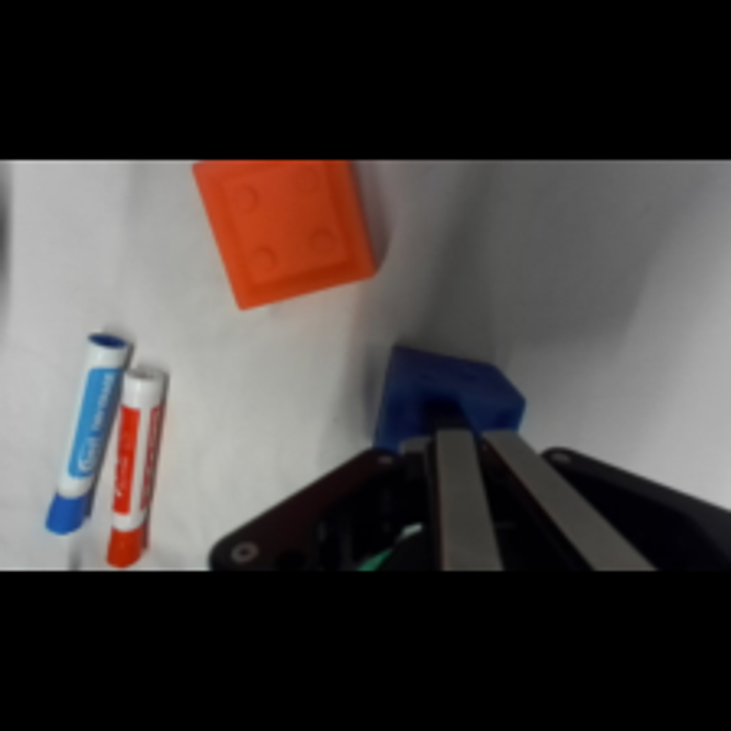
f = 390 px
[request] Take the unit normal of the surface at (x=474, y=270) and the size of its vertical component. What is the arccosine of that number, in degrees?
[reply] 0
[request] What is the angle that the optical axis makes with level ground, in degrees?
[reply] 76
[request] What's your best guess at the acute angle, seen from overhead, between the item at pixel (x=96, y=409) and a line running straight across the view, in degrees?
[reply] 68
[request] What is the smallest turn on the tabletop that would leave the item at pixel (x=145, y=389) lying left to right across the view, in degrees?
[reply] 76
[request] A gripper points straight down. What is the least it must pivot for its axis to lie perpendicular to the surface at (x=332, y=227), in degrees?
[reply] 3
